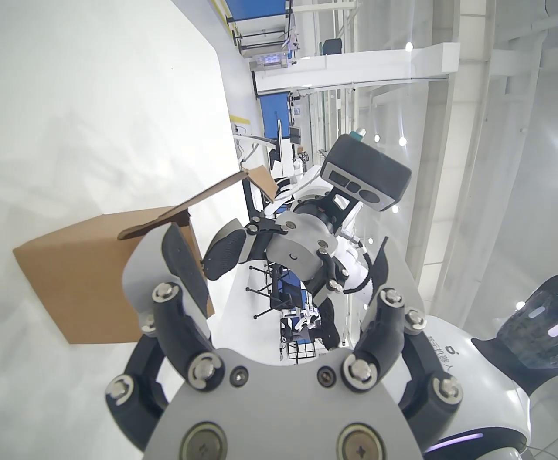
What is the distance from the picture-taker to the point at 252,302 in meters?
3.221

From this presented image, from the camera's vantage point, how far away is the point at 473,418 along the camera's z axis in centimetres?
30.6

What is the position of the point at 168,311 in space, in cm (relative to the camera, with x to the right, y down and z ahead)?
(-4.1, 2.9, 7.1)

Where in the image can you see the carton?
[83, 278]

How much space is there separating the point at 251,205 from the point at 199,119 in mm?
2424

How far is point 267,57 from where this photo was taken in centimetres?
425.1

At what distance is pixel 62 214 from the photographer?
14.9 cm

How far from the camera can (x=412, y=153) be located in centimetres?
460.0

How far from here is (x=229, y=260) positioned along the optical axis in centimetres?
19.0

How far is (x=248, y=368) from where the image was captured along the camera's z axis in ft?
0.184

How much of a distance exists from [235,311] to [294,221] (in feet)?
8.329

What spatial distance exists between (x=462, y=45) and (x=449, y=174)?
2.154 metres

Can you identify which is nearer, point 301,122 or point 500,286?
point 500,286

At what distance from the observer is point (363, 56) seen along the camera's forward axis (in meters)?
3.783

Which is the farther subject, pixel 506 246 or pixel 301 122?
pixel 301 122

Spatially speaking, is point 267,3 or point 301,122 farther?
point 301,122

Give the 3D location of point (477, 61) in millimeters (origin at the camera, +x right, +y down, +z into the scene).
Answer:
(3243, -2839, 3085)

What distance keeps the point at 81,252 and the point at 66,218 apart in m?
0.066
